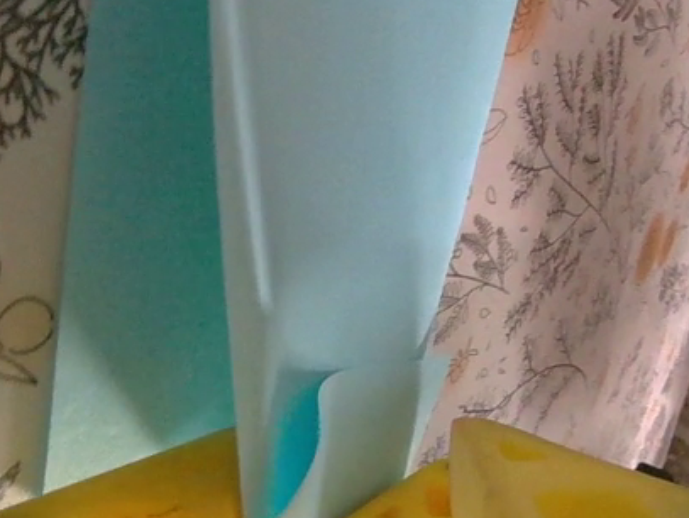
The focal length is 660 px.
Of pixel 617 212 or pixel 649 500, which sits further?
pixel 617 212

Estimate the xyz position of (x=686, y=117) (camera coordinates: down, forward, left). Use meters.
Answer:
(-0.068, 0.312, -0.165)

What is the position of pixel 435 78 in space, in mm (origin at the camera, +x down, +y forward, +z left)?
(-36, 129, -18)

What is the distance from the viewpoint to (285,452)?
12.5 cm

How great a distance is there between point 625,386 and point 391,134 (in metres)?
0.319

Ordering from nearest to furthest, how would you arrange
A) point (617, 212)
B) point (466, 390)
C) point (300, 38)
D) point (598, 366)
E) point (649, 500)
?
1. point (649, 500)
2. point (300, 38)
3. point (466, 390)
4. point (617, 212)
5. point (598, 366)

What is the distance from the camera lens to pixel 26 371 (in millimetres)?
82

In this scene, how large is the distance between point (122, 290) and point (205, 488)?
0.029m

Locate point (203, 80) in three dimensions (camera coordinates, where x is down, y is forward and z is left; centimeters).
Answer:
(-2.4, 8.8, 1.9)

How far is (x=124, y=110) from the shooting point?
0.263 feet

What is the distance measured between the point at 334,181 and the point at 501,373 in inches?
4.83

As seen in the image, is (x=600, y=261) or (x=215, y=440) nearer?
(x=215, y=440)

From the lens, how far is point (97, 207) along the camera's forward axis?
0.268ft

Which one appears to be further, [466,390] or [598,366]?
[598,366]

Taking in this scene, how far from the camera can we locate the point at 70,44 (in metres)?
0.072

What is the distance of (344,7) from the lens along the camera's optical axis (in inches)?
4.09

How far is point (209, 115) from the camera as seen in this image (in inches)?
3.57

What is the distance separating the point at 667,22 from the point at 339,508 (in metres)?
0.215

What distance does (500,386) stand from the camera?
0.217 meters

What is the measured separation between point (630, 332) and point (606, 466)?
30.0 centimetres

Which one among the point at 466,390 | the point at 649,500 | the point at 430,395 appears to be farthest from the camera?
the point at 466,390

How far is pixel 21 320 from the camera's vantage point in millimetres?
79

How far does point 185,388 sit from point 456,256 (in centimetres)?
8.2
